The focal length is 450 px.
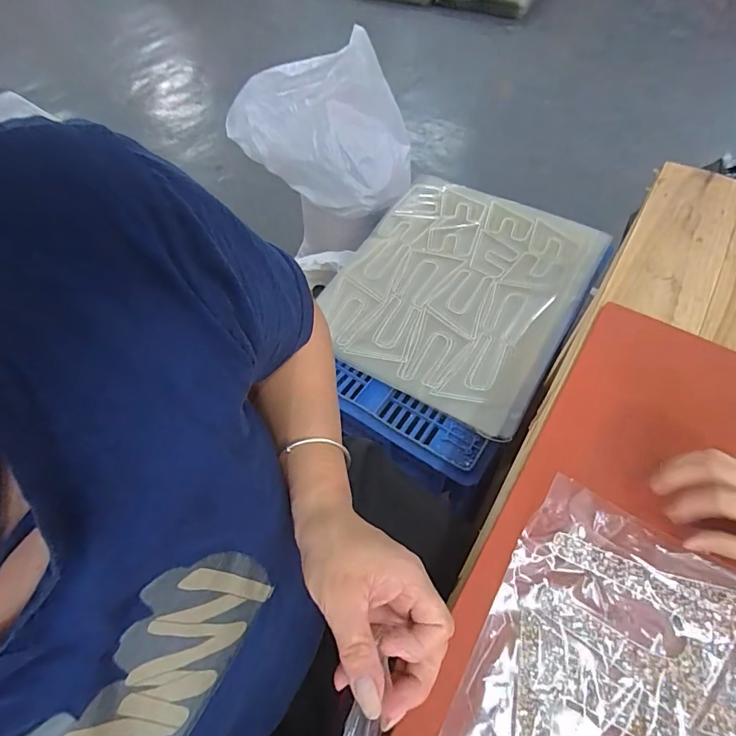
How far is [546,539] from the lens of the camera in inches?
15.67

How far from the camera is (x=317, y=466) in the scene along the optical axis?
1.047ft

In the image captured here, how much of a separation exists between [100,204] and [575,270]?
36.23 inches

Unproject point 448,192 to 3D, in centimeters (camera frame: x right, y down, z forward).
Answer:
(19.6, -42.7, 108.5)

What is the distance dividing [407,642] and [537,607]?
0.595ft

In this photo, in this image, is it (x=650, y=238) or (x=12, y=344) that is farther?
(x=650, y=238)

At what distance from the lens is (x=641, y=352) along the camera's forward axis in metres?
0.491

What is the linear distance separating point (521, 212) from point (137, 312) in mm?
1019

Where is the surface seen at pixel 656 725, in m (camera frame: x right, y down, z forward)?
(0.214, 0.265, 0.331)

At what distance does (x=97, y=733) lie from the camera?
0.221m

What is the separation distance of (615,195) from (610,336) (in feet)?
5.744

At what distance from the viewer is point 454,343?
0.857 metres

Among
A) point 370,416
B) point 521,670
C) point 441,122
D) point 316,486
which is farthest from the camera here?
point 441,122

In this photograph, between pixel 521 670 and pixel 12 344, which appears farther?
pixel 521 670

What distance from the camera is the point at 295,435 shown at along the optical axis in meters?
0.342

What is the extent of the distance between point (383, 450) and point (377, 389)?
118mm

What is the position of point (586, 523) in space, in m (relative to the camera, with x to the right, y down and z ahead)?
(0.197, 0.140, 0.402)

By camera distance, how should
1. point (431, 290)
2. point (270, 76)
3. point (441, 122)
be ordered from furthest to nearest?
point (441, 122) > point (270, 76) > point (431, 290)

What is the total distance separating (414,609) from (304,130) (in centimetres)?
115.6

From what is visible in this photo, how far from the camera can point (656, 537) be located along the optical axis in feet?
1.305

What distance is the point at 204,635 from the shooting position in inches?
10.21

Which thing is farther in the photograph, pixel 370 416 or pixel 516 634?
pixel 370 416

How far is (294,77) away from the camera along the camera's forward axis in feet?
3.580
